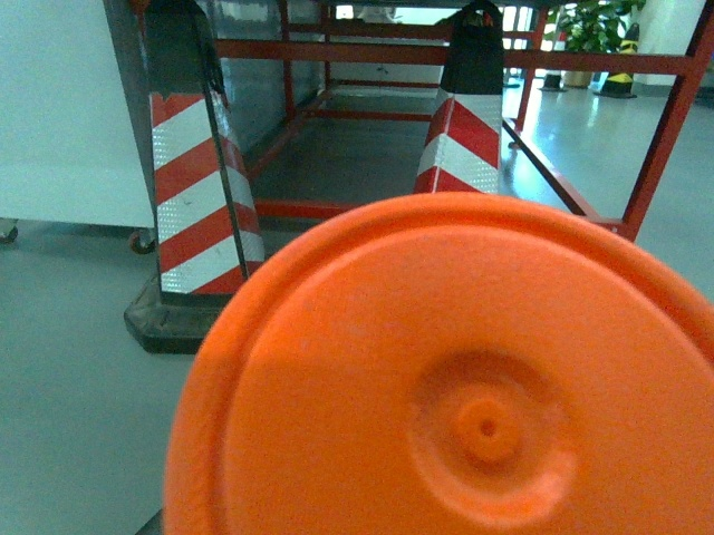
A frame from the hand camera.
Point (241, 385) or point (182, 47), farther from camera?
Point (182, 47)

Say whether point (406, 282) is located less than 5 inches from the camera that shot this.
Yep

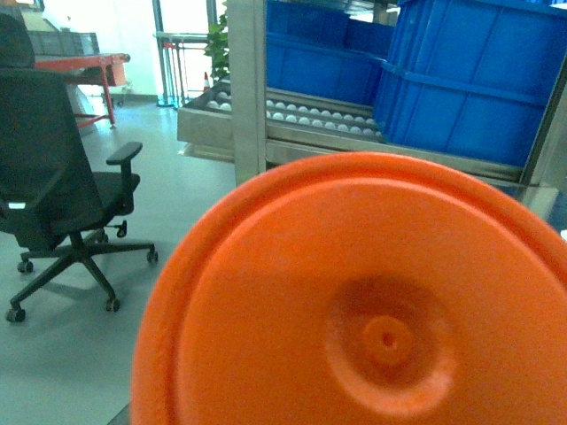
Say whether the orange disc at (363, 301) is located less than 1.5 inches from the camera that shot this.
Nope

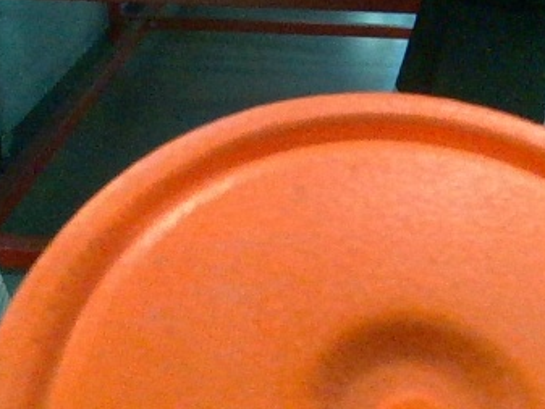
Say whether point (152, 215) is located less than 7 inches from the camera that shot this.
Yep

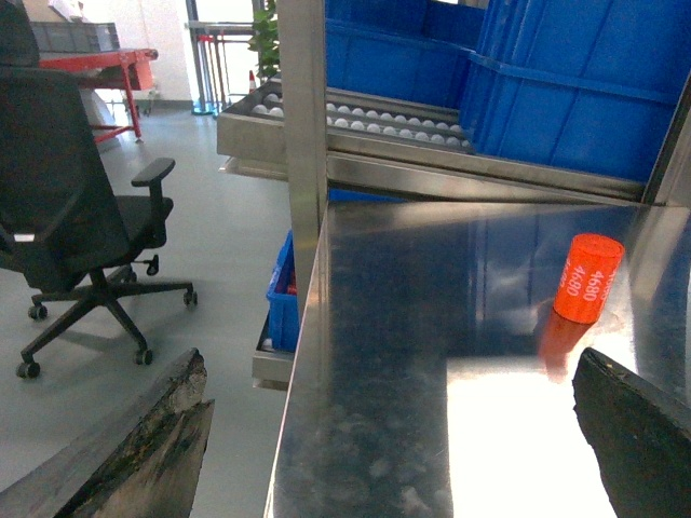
Say whether the capacitor at (588, 276) is located less than 10 inches from the camera that shot this.
Nope

